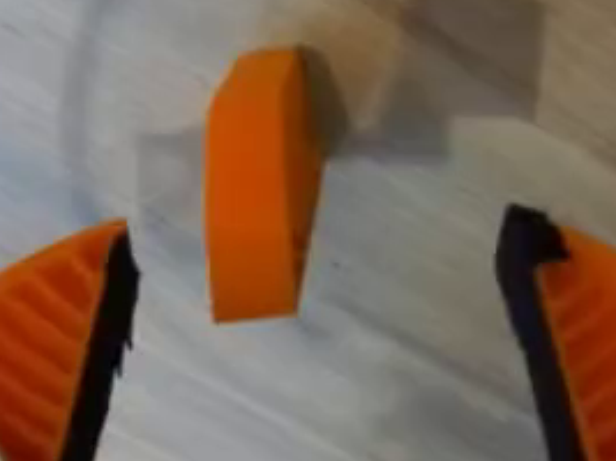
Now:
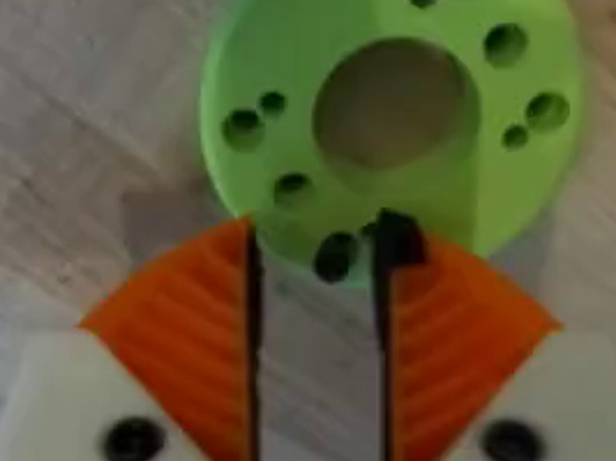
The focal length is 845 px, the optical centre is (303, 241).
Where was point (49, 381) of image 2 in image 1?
moved
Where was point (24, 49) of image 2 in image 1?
out of view
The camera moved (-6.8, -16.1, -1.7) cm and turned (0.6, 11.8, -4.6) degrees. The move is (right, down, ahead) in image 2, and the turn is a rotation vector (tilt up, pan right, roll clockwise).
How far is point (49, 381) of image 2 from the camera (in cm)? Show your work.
In image 1: it moved, so can't triangulate
Depth ≈ 15.5 cm
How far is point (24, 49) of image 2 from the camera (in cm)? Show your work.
In image 1: out of view, so can't triangulate
Depth ≈ 20.7 cm
